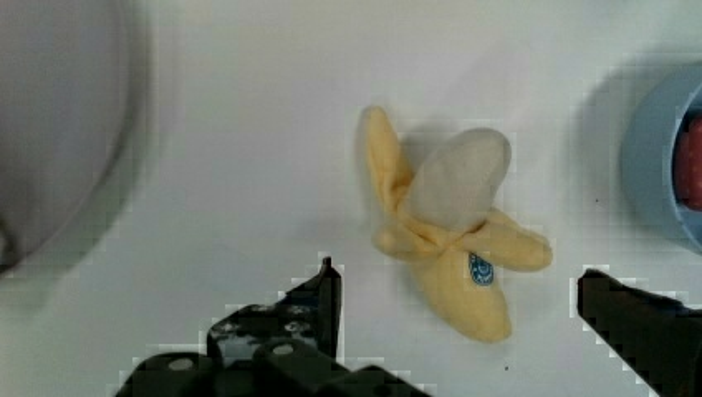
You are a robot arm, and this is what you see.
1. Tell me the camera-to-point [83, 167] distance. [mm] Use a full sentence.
From the lens, point [83, 167] is about 250 mm away.
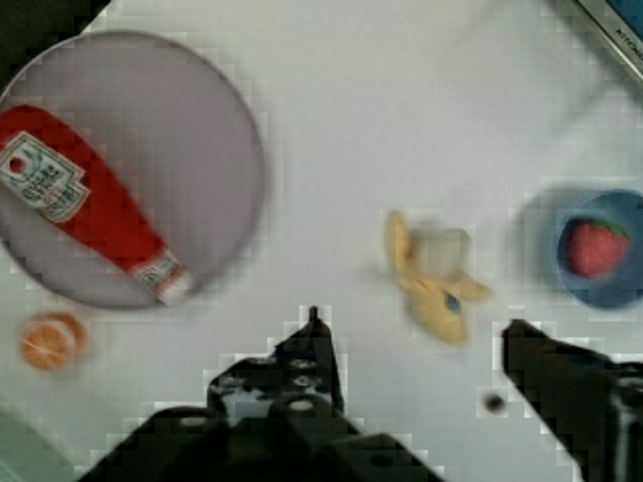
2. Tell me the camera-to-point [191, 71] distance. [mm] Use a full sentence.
From the lens, point [191, 71] is about 558 mm away.
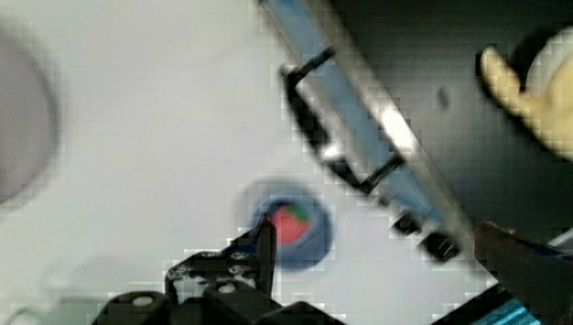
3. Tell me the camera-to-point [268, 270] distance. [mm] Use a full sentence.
From the lens, point [268, 270] is about 119 mm away.
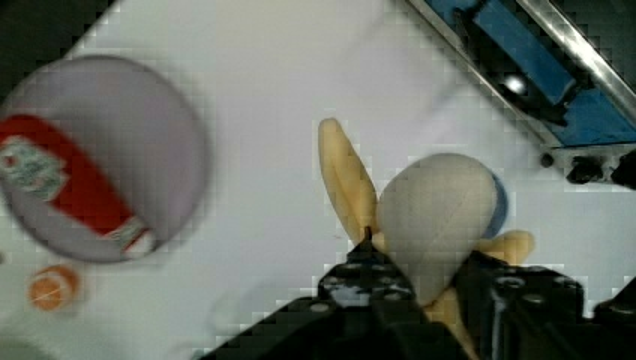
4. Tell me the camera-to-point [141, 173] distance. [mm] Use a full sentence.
From the lens, point [141, 173] is about 535 mm away.
